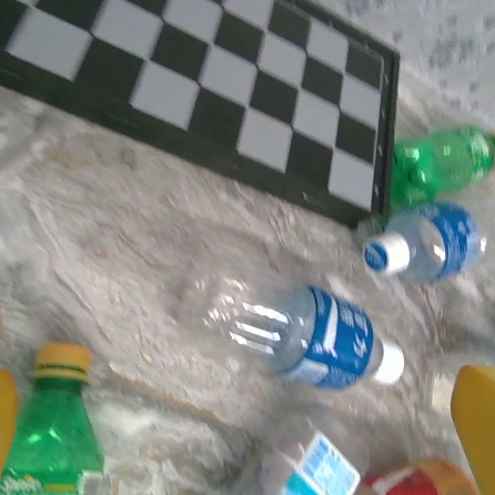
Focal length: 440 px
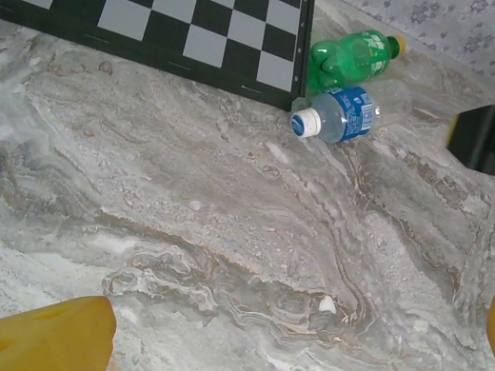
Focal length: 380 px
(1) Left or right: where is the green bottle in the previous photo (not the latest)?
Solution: right
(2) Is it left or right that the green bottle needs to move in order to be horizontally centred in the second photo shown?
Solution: left
